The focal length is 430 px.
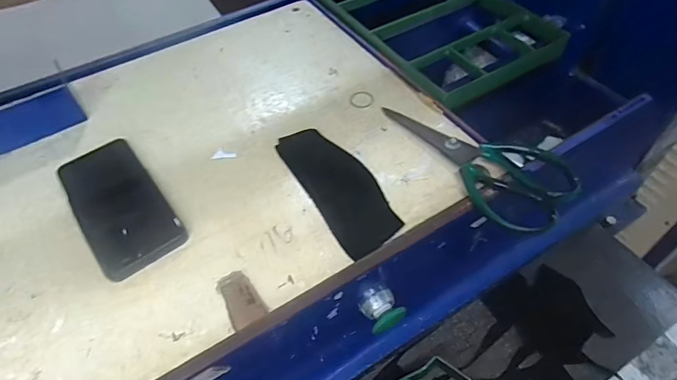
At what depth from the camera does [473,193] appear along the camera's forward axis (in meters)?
0.393

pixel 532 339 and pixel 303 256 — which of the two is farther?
pixel 532 339

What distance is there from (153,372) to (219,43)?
43.1 centimetres

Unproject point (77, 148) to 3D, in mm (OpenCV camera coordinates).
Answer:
(-285, -46, 467)

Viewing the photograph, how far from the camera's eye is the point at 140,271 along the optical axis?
380mm

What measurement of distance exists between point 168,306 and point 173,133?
0.203m

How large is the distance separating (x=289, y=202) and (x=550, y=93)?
514 millimetres

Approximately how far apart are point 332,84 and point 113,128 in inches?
10.17

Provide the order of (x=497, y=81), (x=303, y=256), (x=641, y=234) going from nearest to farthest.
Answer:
1. (x=303, y=256)
2. (x=497, y=81)
3. (x=641, y=234)

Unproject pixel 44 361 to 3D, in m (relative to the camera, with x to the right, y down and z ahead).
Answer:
(-0.229, 0.133, 0.333)

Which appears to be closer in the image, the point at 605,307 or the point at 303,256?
the point at 303,256

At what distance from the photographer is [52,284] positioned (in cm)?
37.3

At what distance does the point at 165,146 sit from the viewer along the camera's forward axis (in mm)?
463

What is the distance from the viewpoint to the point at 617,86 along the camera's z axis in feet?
2.043

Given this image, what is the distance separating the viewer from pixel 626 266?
0.687 meters

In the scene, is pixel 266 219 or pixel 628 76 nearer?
pixel 266 219

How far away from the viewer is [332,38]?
58.6 centimetres

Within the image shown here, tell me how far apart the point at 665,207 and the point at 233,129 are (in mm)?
1446

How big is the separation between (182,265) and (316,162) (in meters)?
0.163

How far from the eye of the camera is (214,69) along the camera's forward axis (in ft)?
1.810

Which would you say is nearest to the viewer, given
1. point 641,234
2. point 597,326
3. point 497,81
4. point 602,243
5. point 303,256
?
point 303,256

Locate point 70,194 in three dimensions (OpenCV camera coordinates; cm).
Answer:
(-26.8, 0.4, 42.7)

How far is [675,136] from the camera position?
2.070 feet
